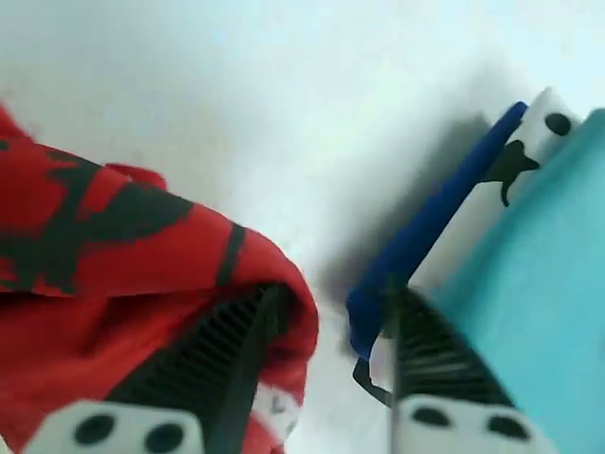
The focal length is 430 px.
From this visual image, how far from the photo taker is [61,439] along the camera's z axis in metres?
0.070

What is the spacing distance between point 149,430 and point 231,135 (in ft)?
0.478

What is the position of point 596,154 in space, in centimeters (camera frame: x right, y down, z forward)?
(11.0, -2.4, 15.8)

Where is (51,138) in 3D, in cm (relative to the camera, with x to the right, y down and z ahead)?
(-10.7, -3.6, 18.7)

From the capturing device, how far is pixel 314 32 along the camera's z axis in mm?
199

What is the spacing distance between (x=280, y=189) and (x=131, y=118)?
2.87 inches

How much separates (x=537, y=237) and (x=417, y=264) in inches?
2.16

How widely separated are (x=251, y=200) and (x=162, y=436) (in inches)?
5.36

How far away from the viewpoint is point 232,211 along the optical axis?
0.657 feet

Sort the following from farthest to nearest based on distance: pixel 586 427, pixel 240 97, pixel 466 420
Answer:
pixel 240 97, pixel 586 427, pixel 466 420

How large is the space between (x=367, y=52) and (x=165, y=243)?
137mm

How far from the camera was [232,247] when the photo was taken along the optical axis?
0.128 metres

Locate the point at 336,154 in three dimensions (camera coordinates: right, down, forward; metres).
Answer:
(0.019, -0.032, 0.205)

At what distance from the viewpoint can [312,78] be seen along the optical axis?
0.200 m

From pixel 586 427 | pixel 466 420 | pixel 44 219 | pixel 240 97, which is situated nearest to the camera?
pixel 466 420

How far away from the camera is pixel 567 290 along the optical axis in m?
0.152

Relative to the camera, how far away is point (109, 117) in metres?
0.190

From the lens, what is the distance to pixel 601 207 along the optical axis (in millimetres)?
155

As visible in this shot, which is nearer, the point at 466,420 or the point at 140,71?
the point at 466,420

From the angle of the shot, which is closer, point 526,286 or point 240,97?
point 526,286

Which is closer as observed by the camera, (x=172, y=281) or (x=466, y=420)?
(x=466, y=420)

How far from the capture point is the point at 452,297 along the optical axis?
0.152 m

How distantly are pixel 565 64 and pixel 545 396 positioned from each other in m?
0.163
